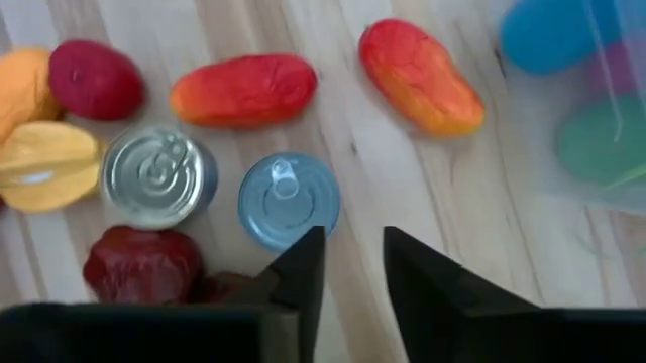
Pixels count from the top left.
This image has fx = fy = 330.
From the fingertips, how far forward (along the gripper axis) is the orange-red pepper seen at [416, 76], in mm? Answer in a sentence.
Moving straight along its axis, the tool tip reaches the level of the orange-red pepper seen at [416, 76] after 168 mm.

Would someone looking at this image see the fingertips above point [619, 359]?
Yes.

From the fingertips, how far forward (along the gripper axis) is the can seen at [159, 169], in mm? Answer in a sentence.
Moving straight along its axis, the tool tip reaches the level of the can seen at [159, 169] after 158 mm.

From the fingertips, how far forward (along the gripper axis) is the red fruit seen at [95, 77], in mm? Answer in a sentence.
Moving straight along its axis, the tool tip reaches the level of the red fruit seen at [95, 77] after 172 mm.

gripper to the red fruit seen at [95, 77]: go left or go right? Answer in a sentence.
For alignment with the red fruit seen at [95, 77], the direction of travel is left.

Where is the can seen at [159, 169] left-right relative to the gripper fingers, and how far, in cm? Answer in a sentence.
The lateral move that lines the hand up with the can seen at [159, 169] is 14.5 cm to the left.

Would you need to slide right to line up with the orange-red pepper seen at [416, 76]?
Yes.

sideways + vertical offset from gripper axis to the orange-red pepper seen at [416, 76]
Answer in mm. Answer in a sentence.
Aligning the claw with the orange-red pepper seen at [416, 76] in the end effector's frame takes 59 mm to the right and 45 mm up.

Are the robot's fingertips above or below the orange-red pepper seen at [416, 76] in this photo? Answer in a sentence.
The robot's fingertips appear below the orange-red pepper seen at [416, 76] in the photo.

